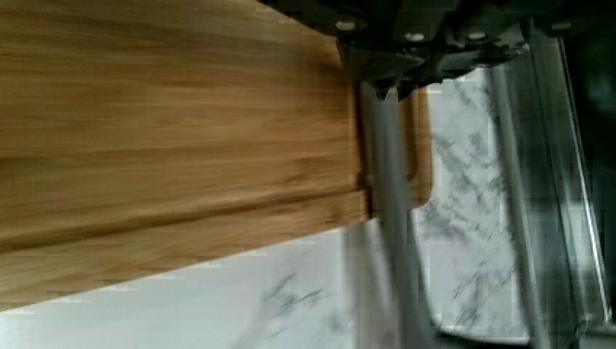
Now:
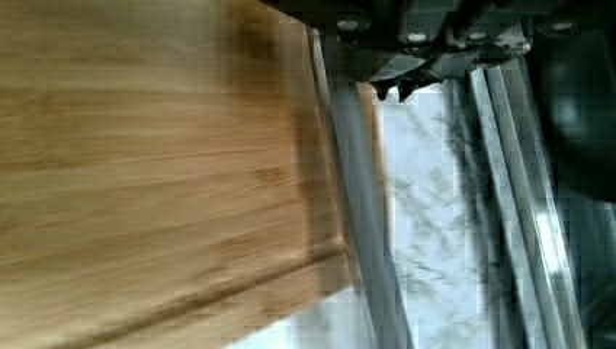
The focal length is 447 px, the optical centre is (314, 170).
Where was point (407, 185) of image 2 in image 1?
[449, 145]
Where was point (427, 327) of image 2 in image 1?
[462, 269]
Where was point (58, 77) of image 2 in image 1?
[196, 23]
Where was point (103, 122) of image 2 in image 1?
[224, 59]
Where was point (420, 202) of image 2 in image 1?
[460, 161]
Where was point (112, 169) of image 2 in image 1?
[229, 93]
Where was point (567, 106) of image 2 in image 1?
[603, 83]
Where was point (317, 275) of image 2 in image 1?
[371, 198]
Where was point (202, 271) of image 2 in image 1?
[287, 178]
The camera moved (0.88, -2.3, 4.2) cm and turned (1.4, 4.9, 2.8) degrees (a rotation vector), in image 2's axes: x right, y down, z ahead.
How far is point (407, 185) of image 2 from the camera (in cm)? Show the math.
Match in image 1: (449, 145)
Lens distortion: small
With the camera's turn undone = (449, 145) rotated by (-1.4, -4.9, -2.8) degrees = (407, 151)
Parallax in y = 151 - 185 = -34 px
Pixels from centre = 151 - 170 = -19 px
Depth = (focal length * move down - pixels from centre * move ahead) / parallax = (447 * (-2.3) - (-19) * 4.2) / (-34) = (-1028.1 - (-79.8)) / (-34) = -948.3 / (-34) = 27.9 cm
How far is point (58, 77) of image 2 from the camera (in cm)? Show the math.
Match in image 1: (196, 23)
Lens distortion: small
With the camera's turn undone = (196, 23) rotated by (-1.4, -4.9, -2.8) degrees = (148, 38)
Parallax in x = 148 - 58 = 90 px
Pixels from centre = 148 - 314 = -166 px
Depth = (focal length * move right - pixels from centre * move ahead) / parallax = (447 * 0.88 - (-166) * 4.2) / 90 = (393.36 - (-697.2)) / 90 = 1090.56 / 90 = 12.1 cm
